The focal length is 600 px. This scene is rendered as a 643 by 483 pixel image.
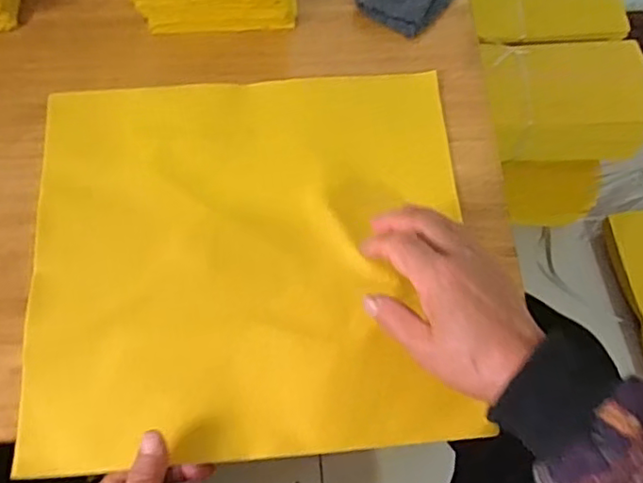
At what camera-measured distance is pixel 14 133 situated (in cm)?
48.9

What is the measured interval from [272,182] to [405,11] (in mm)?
193

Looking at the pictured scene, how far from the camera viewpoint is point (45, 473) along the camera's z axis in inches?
15.04

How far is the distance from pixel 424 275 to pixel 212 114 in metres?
0.239

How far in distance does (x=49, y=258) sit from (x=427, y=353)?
0.280 meters

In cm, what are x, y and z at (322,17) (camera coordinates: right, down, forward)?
(0.1, -19.8, 54.5)

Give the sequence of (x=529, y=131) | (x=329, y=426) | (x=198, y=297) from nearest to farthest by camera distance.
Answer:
(x=329, y=426)
(x=198, y=297)
(x=529, y=131)

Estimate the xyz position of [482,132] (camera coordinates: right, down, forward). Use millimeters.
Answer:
(128, -86, 484)

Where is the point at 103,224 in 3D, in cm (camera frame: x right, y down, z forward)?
(-16.3, -1.3, 45.2)

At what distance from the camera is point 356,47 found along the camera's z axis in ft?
1.759

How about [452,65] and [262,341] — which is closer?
[262,341]

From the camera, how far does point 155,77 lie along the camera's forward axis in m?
0.520

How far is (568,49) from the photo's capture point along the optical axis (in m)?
0.750

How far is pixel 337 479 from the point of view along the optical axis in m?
0.809

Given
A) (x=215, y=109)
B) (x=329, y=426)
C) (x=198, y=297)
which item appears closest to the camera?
(x=329, y=426)

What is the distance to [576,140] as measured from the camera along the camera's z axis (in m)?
0.767

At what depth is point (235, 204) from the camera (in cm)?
45.8

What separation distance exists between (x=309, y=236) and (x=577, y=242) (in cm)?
65.9

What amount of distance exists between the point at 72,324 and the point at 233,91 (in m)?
0.222

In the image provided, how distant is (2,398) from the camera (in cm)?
40.2

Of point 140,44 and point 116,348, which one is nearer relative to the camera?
point 116,348

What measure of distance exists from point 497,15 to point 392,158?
0.439 m

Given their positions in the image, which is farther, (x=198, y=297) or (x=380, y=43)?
(x=380, y=43)
